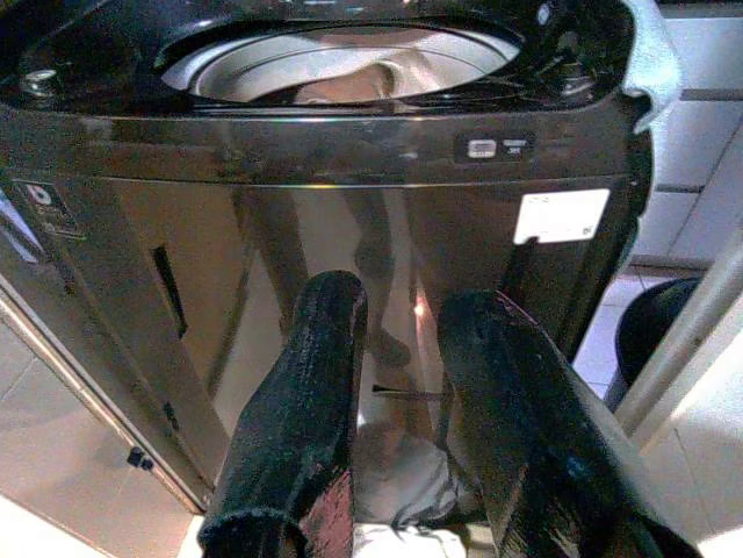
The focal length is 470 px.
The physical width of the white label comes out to 56 millimeters.
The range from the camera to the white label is 315 millimeters.
